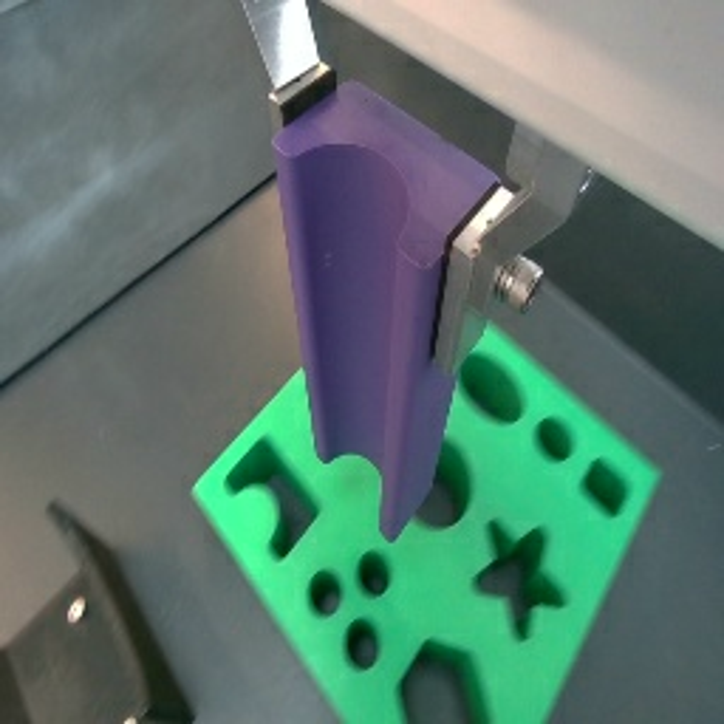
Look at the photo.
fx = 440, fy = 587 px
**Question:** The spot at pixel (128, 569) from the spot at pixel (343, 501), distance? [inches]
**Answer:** 6.7 inches.

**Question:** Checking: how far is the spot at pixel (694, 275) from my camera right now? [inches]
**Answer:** 13.1 inches.

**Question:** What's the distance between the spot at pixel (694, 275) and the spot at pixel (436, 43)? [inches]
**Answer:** 13.8 inches.

